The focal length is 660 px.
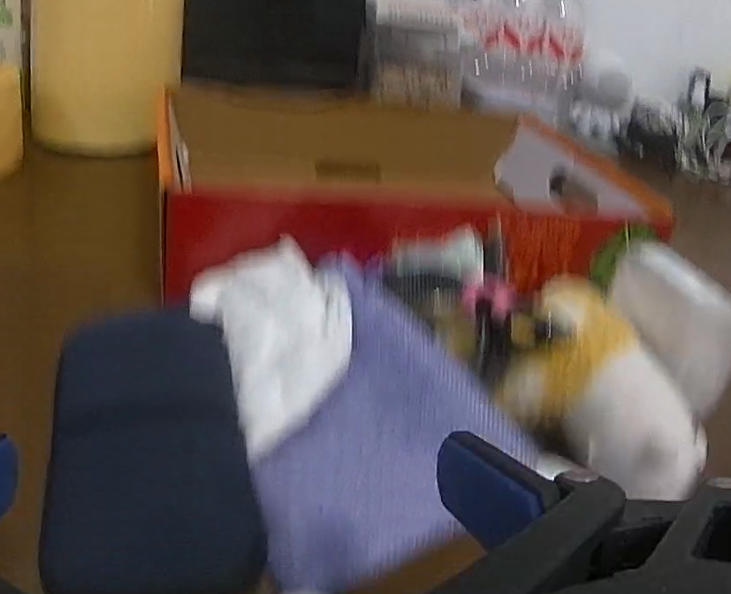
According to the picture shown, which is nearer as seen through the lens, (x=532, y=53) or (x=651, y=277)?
(x=651, y=277)

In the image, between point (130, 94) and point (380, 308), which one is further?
point (130, 94)

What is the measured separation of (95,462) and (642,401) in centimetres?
21.4

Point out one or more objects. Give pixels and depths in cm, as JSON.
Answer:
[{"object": "dark navy padded pouch", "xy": [145, 437], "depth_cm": 21.1}, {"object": "lilac cloth", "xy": [366, 437], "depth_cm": 24.6}]

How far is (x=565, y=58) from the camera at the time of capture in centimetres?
78.6

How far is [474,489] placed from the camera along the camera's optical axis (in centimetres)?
12.6

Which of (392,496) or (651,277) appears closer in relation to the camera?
(392,496)

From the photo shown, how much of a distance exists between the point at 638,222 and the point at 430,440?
0.787 ft

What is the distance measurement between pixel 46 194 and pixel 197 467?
32.2cm

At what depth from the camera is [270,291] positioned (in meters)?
0.297

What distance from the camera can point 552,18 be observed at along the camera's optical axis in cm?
77.4

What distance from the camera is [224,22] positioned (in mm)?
631

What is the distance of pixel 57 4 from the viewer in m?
0.460

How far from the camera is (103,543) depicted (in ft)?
0.584

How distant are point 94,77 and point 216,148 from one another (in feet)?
0.394

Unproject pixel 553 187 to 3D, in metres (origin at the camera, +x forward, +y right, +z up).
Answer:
(0.532, 0.160, 0.088)

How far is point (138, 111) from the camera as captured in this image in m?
0.524

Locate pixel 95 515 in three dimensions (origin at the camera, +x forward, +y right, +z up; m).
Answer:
(0.185, -0.081, -0.069)
